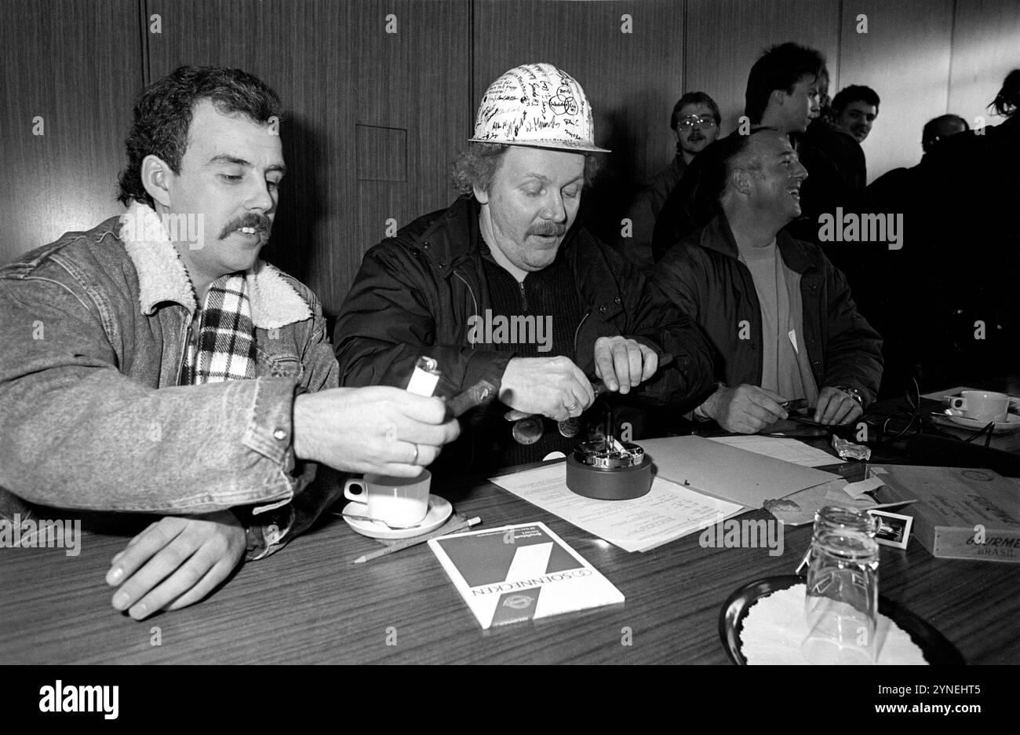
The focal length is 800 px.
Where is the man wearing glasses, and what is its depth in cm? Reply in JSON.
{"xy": [653, 194], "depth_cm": 256.6}
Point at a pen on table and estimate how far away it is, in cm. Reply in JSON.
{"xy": [418, 539], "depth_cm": 93.4}
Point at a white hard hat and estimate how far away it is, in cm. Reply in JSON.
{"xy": [537, 111], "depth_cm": 142.2}
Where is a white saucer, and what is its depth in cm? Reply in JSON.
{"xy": [391, 534], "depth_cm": 93.6}
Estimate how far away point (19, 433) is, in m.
0.81
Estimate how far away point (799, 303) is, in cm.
201.1
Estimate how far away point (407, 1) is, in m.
2.06
